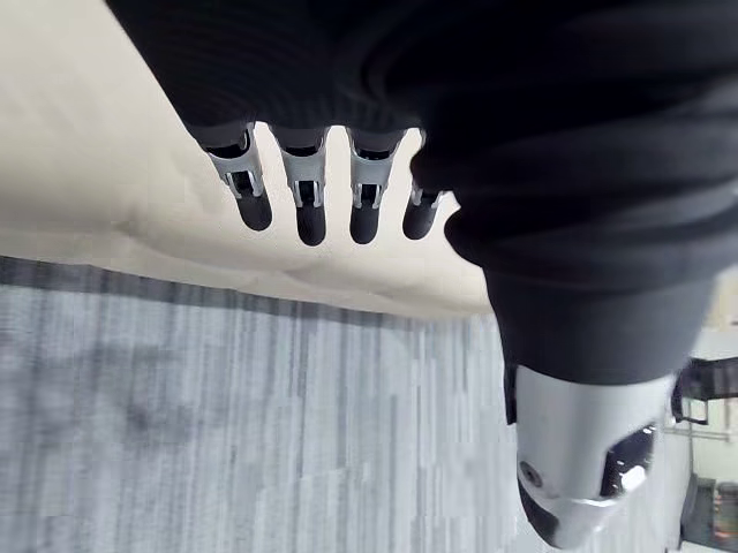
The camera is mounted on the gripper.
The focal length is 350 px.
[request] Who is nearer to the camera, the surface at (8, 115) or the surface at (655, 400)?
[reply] The surface at (655, 400).
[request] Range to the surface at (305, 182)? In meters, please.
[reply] About 0.157 m.
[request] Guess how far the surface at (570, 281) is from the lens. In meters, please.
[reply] About 0.069 m.
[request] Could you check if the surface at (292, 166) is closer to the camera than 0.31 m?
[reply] Yes.
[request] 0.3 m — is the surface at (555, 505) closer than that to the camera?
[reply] Yes.
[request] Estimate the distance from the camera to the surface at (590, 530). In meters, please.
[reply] About 0.124 m.
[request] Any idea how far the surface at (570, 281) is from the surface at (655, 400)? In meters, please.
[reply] About 0.048 m.
